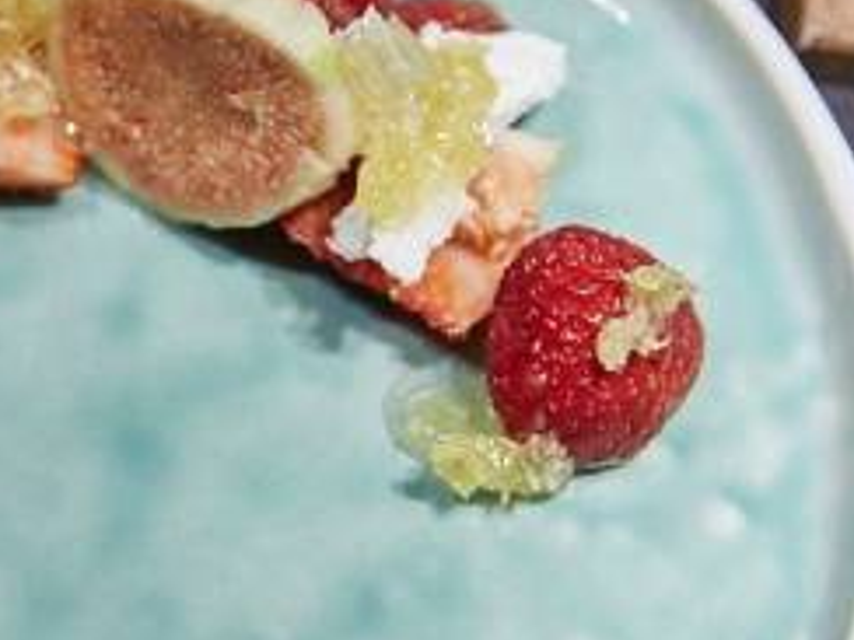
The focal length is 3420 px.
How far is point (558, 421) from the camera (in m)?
0.42
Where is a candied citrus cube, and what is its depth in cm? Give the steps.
Position in the image: (411, 113)
Edges: (393, 19), (425, 208)
Size in the image = sqrt((425 - 393)^2 + (208 - 19)^2) = 192 px
Actual size ≈ 2.4 cm
Distance from the camera = focal length * actual size / size in the image = 3420 * 2.4 / 192 = 42.8 cm
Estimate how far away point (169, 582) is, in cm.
42.2
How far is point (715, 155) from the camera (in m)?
0.45
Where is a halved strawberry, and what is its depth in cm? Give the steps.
Position in the image: (460, 253)
Edges: (341, 274), (540, 204)
Size in the image = sqrt((540 - 341)^2 + (274 - 204)^2) = 211 px
Actual size ≈ 2.7 cm
Distance from the camera = focal length * actual size / size in the image = 3420 * 2.7 / 211 = 43.8 cm
